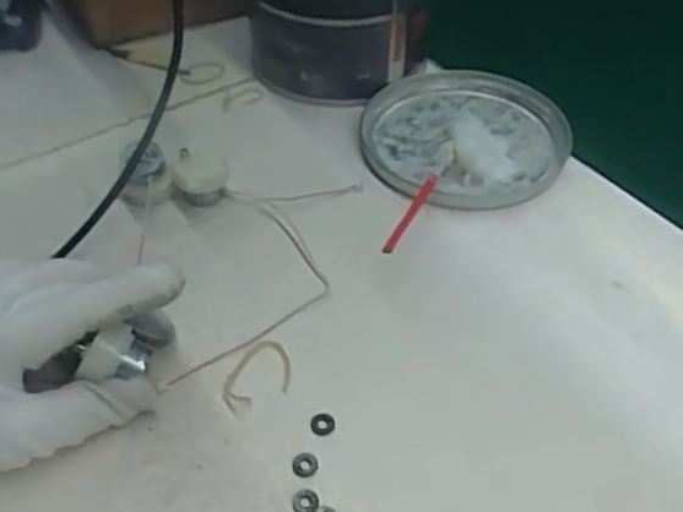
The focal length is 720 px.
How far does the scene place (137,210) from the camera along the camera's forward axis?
41.4cm

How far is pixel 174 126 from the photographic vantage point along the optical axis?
1.561ft

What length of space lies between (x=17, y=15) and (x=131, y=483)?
1.273 ft

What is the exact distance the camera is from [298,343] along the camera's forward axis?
0.353 metres

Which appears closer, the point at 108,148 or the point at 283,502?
the point at 283,502

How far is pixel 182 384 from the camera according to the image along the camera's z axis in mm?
333

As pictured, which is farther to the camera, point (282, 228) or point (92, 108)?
point (92, 108)

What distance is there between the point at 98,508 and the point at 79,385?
51 mm

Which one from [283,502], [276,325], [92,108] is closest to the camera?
[283,502]

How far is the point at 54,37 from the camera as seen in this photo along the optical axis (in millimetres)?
540

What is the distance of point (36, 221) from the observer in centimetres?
44.6

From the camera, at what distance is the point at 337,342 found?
0.350 metres

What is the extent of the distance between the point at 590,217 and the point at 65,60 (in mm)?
384

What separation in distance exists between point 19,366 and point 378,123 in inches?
10.70

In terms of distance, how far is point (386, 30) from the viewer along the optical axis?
45.8 centimetres

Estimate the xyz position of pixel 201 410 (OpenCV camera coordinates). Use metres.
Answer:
(-0.062, 0.069, 0.324)

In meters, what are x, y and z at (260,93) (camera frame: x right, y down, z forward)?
(-0.055, -0.110, 0.489)

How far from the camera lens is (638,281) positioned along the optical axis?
1.243ft

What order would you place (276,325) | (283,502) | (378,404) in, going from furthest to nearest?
(276,325) → (378,404) → (283,502)

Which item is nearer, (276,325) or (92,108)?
(276,325)

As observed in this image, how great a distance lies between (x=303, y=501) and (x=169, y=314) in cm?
11.1

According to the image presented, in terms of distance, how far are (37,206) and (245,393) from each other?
0.687 ft

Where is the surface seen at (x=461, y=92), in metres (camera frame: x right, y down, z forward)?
(0.082, -0.112, 0.497)
